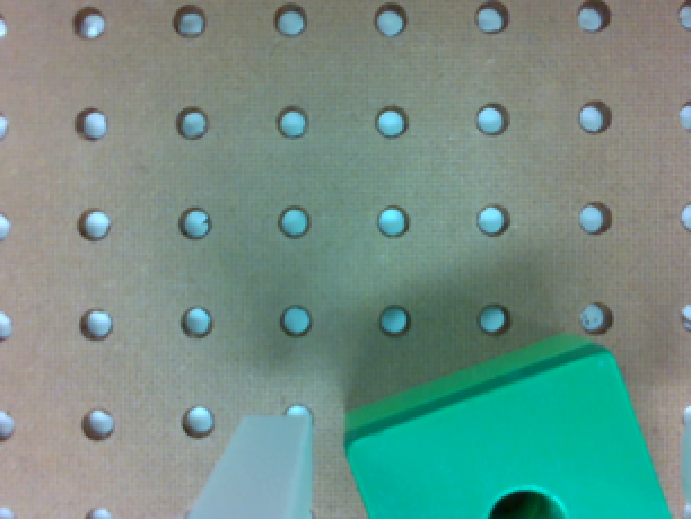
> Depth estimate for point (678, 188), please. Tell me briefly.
175mm or so.
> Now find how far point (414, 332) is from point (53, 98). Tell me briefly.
Looks like 109mm.
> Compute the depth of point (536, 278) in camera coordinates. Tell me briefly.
That's 175mm.
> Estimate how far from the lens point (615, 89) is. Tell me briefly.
174mm, roughly.
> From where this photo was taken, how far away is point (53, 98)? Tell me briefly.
176mm from the camera.
